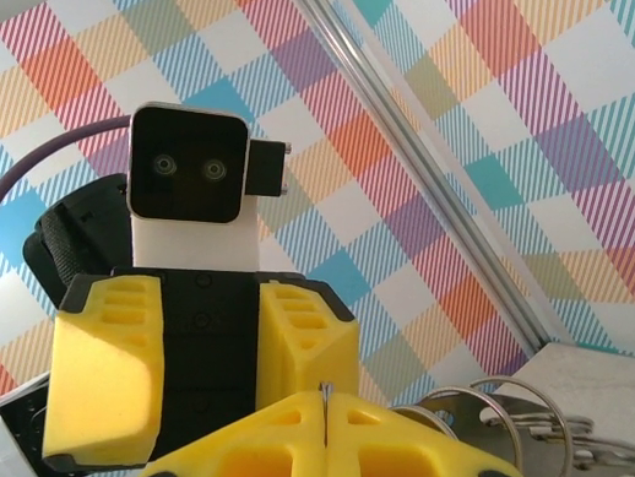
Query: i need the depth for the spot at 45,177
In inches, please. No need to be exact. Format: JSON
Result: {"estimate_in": 29}
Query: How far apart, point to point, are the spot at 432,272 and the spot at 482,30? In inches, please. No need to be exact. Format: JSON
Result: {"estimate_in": 17}
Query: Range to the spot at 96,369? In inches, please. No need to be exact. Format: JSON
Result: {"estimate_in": 4}
